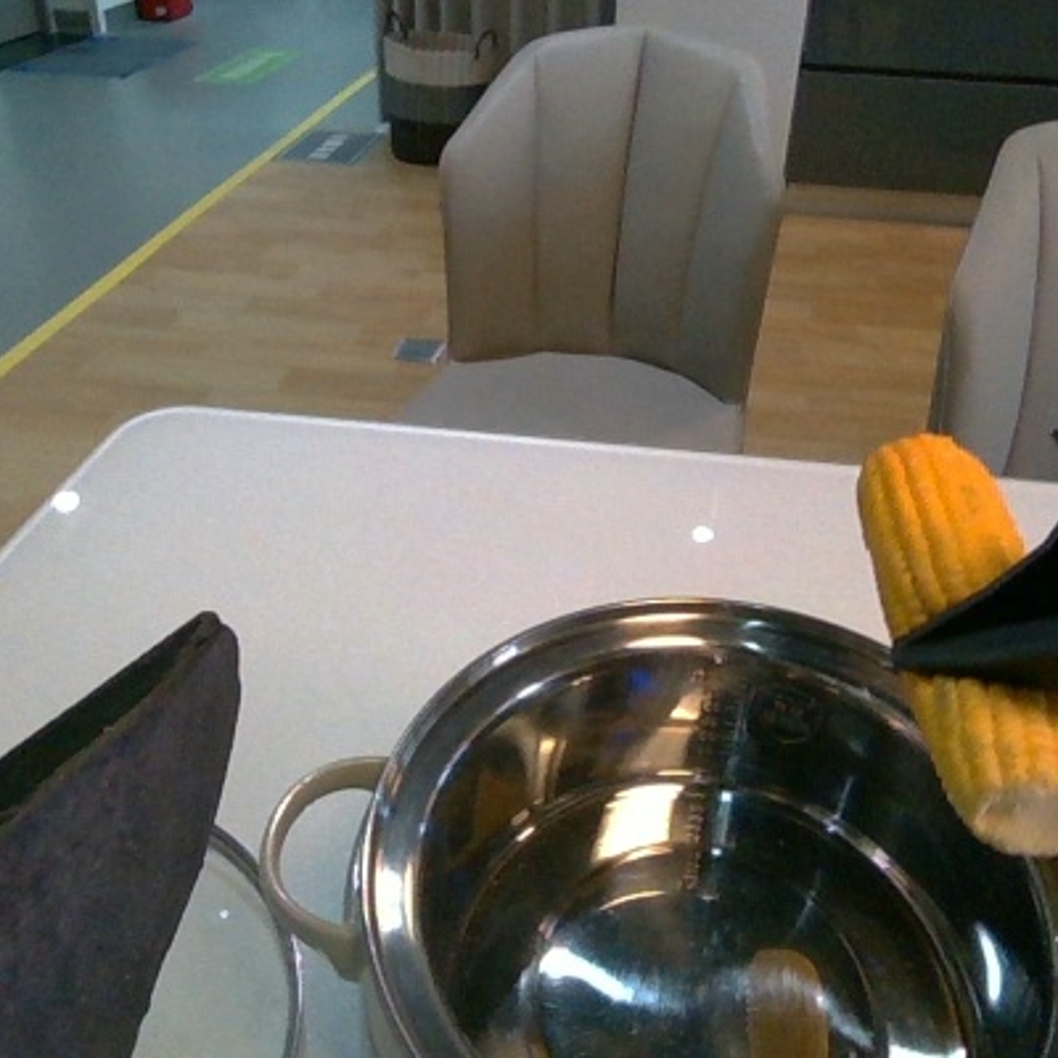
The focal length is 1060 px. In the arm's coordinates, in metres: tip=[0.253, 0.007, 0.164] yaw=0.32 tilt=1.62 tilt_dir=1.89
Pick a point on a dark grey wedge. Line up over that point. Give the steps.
Dark grey wedge: pixel (19, 847)
Going straight down, the gripper lands: below the picture
Offset right in the picture ≈ -0.045 m
Offset up in the picture ≈ -0.031 m (measured parallel to the ground, though from here the point appears above the landing spot)
Picture right, in the arm's axes = (cos(yaw), sin(yaw)) = (cos(0.32), sin(0.32)) = (0.949, 0.315)
Picture up, in the arm's axes = (-sin(yaw), cos(yaw)) = (-0.315, 0.949)
Move = offset right × picture right + offset up × picture up = -0.045 × (0.949, 0.315) + (-0.031) × (-0.315, 0.949) = (-0.033, -0.044) m
Goal = tip + move = (0.253, 0.007) + (-0.033, -0.044) = (0.220, -0.037) m
Distance to move = √((-0.033)² + (-0.044)²) = 0.055 m
Lined up before moving (within 0.02 m)? 0.055 ≥ 0.02, so no
